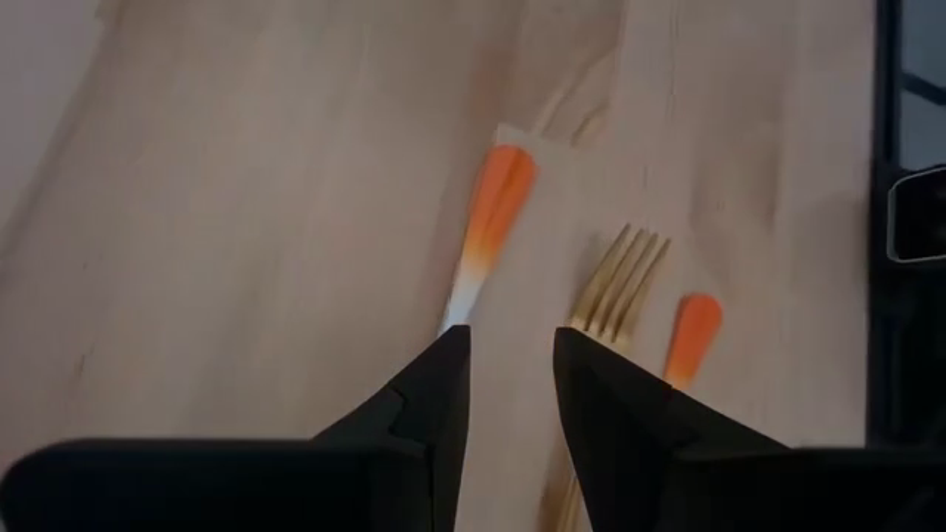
**How far must the fingertips go to be at the orange handle at x=495, y=207 (metres)? Round it. Answer in JSON.**
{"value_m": 0.09}

